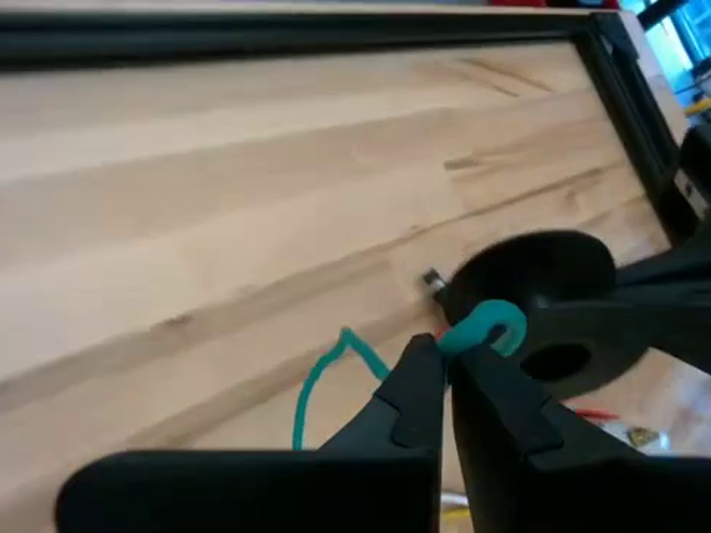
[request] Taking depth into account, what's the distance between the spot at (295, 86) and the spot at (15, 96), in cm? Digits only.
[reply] 15.4
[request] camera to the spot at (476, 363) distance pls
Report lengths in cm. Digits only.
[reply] 8.2
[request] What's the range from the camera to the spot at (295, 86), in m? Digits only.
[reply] 0.326
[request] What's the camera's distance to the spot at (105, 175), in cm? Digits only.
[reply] 25.6
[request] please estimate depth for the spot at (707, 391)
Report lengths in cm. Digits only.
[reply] 45.2
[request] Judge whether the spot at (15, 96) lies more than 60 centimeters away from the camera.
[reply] no
